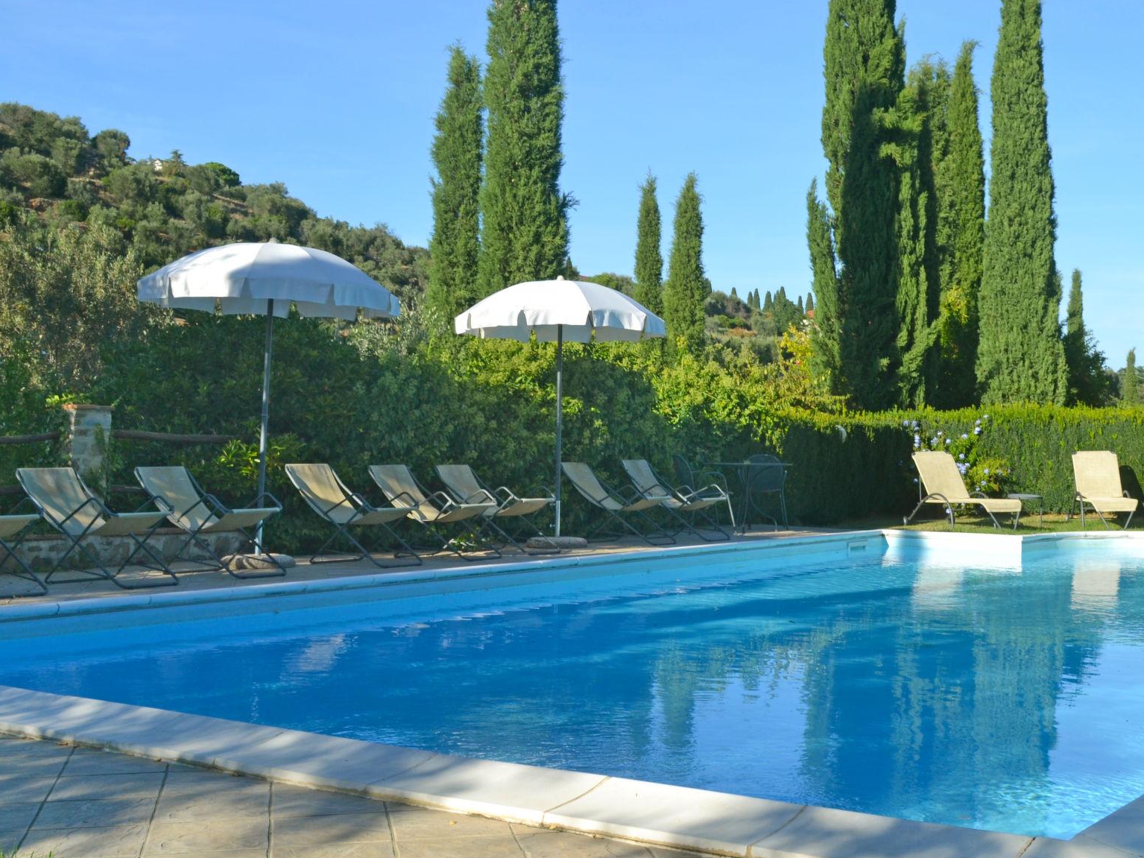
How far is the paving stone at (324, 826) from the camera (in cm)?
318.4
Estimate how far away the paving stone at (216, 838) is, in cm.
309.8
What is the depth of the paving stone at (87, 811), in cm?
328.9
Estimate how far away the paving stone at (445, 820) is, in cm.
325.2
